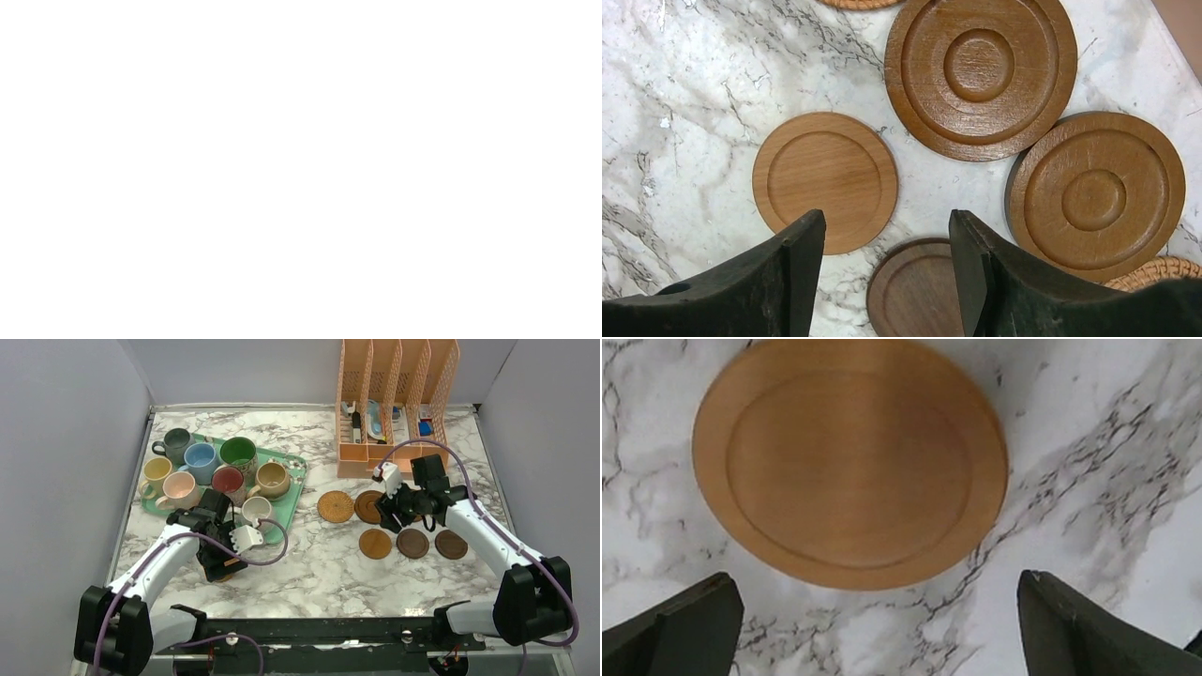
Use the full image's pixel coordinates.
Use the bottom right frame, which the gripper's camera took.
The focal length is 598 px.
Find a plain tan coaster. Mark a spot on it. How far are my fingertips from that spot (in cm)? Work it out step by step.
Where the fingertips would meet: pixel (877, 584), depth: about 14.9 cm
Plain tan coaster: pixel (850, 456), depth: about 16.7 cm
Ahead = object depth - fingertip depth = 16.7 - 14.9 = 1.8 cm
Right of the fingertips: about -0.9 cm
Down from the fingertips: about -3.4 cm
Distance = sqrt(ahead^2 + right^2 + down^2) = sqrt(1.8^2 + (-0.9)^2 + (-3.4)^2) = 4.0 cm
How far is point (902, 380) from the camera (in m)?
0.152
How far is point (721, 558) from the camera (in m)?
0.202
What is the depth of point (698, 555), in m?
0.202
